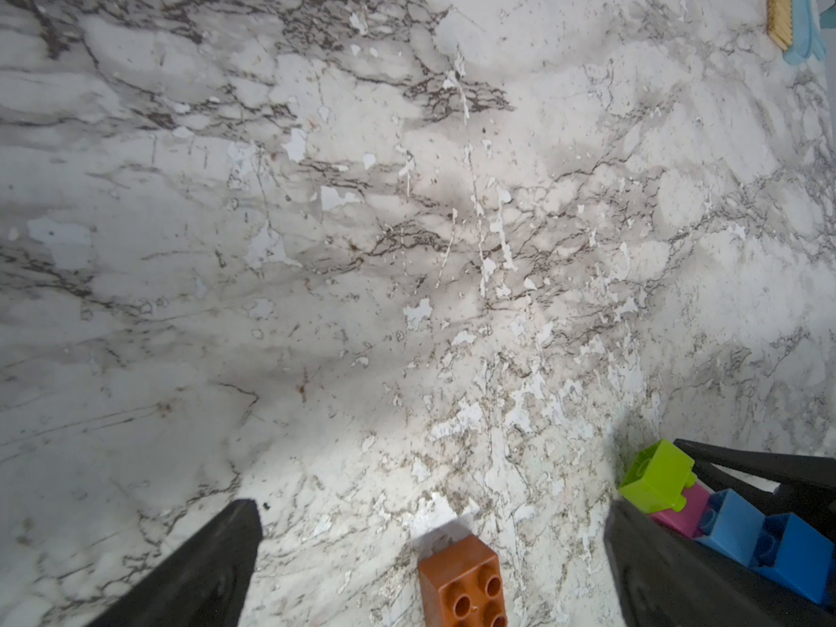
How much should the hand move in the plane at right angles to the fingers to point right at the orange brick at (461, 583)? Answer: Right: 0.6 in / down: 3.1 in.
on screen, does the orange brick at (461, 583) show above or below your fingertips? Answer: Below.
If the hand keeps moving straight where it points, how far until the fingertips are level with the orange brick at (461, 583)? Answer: 1.0 in.
